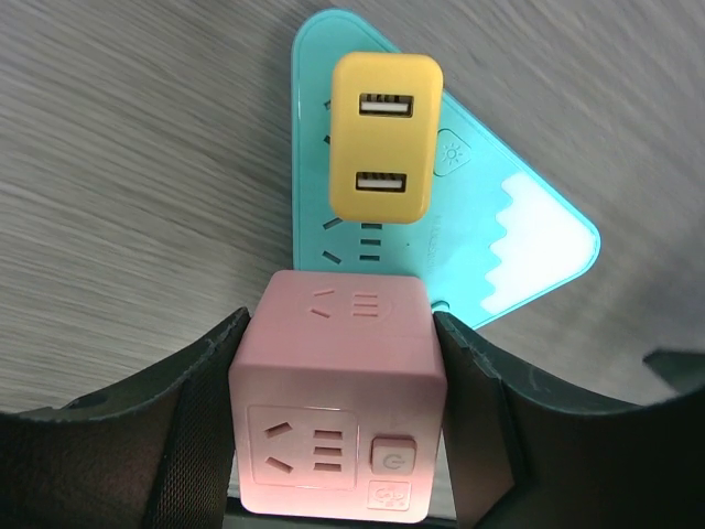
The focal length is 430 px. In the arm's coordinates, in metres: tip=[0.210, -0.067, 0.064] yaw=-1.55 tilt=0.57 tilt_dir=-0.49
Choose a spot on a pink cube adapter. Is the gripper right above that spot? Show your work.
Pink cube adapter: at (336, 386)
Going straight down, the gripper lands at: (343, 319)
Gap right in the image ~ -0.012 m
Gap up in the image ~ 0.000 m
Image right, in the arm's axes = (cos(yaw), sin(yaw)) = (cos(-1.55), sin(-1.55)) = (0.021, -1.000)
Image up, in the arm's axes = (-sin(yaw), cos(yaw)) = (1.000, 0.021)
Move = gap right * image right + gap up * image up = -0.012 * (0.021, -1.000) + 0.000 * (1.000, 0.021) = (0.000, 0.012) m
Target = tip + move = (0.210, -0.067) + (0.000, 0.012) = (0.210, -0.055) m
Length of the move = sqrt(0.000**2 + 0.012**2) = 0.012 m
Lined up (within 0.02 m)? 0.012 < 0.02, so yes
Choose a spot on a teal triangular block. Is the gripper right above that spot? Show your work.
Teal triangular block: at (518, 243)
Going straight down, the gripper lands at: (343, 319)
Gap right in the image ~ 0.067 m
Gap up in the image ~ 0.021 m
Image right, in the arm's axes = (cos(yaw), sin(yaw)) = (cos(-1.55), sin(-1.55)) = (0.021, -1.000)
Image up, in the arm's axes = (-sin(yaw), cos(yaw)) = (1.000, 0.021)
Move = gap right * image right + gap up * image up = 0.067 * (0.021, -1.000) + 0.021 * (1.000, 0.021) = (0.022, -0.067) m
Target = tip + move = (0.210, -0.067) + (0.022, -0.067) = (0.232, -0.134) m
Length of the move = sqrt(0.022**2 + (-0.067)**2) = 0.071 m
Lined up (within 0.02 m)? 0.071 >= 0.02, so no
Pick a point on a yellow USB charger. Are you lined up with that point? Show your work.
Yellow USB charger: at (386, 138)
Going straight down, the gripper lands at: (343, 319)
Gap right in the image ~ 0.013 m
Gap up in the image ~ 0.060 m
Image right, in the arm's axes = (cos(yaw), sin(yaw)) = (cos(-1.55), sin(-1.55)) = (0.021, -1.000)
Image up, in the arm's axes = (-sin(yaw), cos(yaw)) = (1.000, 0.021)
Move = gap right * image right + gap up * image up = 0.013 * (0.021, -1.000) + 0.060 * (1.000, 0.021) = (0.060, -0.012) m
Target = tip + move = (0.210, -0.067) + (0.060, -0.012) = (0.270, -0.079) m
Length of the move = sqrt(0.060**2 + (-0.012)**2) = 0.061 m
Lined up (within 0.02 m)? 0.061 >= 0.02, so no
